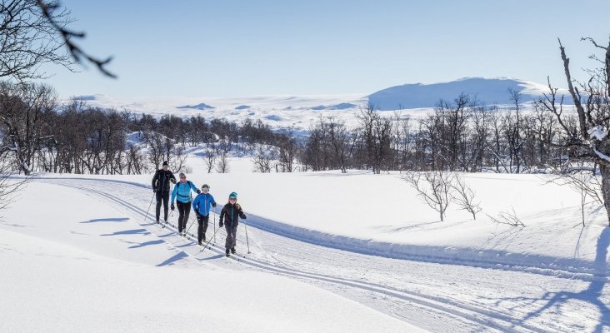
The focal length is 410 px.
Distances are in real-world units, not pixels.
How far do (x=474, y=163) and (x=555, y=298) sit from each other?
59448mm

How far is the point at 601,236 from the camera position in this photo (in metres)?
9.10

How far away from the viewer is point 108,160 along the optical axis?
188 ft

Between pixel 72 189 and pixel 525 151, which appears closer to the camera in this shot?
pixel 72 189

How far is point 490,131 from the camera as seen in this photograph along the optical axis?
226ft

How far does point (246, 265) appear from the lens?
392 inches

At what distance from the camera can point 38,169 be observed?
58.8 meters

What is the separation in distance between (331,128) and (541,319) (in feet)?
200

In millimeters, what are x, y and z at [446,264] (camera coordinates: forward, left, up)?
(9805, -3382, -2344)

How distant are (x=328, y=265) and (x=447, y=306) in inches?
149

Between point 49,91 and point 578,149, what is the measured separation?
50.6 meters

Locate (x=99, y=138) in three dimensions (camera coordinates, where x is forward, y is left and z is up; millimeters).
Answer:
(57688, 28936, 3933)

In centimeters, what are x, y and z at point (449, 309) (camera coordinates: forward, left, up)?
(662, -234, -231)

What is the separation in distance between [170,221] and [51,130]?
46395mm

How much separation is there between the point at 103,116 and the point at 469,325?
6742cm

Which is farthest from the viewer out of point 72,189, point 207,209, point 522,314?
point 72,189

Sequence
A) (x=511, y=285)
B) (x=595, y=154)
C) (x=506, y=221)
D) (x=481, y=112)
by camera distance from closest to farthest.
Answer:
(x=511, y=285) → (x=595, y=154) → (x=506, y=221) → (x=481, y=112)

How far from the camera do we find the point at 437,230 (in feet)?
43.2

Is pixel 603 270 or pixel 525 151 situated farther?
pixel 525 151

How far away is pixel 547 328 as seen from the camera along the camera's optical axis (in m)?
5.84

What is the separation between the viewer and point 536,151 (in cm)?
6150

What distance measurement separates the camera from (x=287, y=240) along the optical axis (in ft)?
43.9

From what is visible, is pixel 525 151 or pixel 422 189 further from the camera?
pixel 525 151
